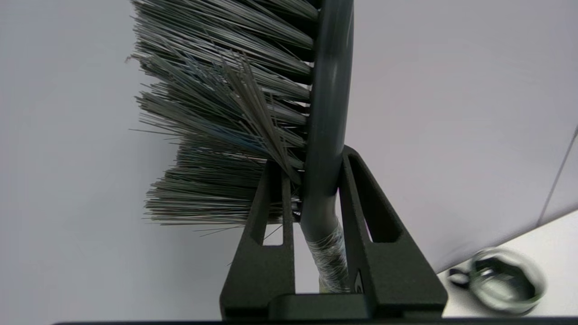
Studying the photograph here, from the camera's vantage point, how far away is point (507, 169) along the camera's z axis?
460mm

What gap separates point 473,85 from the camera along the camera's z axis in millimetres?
427

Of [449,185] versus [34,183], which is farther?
[449,185]

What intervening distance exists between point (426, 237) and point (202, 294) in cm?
35.6

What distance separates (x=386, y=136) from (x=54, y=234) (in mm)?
482

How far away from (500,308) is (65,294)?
23.27 inches

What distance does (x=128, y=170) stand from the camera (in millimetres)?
388

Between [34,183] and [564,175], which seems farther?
[564,175]

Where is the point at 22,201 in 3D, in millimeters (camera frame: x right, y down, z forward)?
(-357, 46, 380)

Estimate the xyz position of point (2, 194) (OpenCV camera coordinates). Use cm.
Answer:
(-37.8, 3.7, 37.5)

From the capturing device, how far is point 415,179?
44.2cm

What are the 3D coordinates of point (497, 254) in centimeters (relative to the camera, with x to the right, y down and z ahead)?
(30.1, 13.0, 42.5)

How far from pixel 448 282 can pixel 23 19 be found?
0.652 meters

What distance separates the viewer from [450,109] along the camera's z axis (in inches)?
16.91

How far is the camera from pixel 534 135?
1.493 ft

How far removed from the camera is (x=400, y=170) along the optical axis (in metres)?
0.437

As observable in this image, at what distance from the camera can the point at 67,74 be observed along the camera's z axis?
359 millimetres

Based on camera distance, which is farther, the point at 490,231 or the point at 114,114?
the point at 490,231

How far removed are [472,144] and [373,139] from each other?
0.160 m

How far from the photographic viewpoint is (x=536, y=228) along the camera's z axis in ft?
1.530

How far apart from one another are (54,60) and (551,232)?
0.740 metres
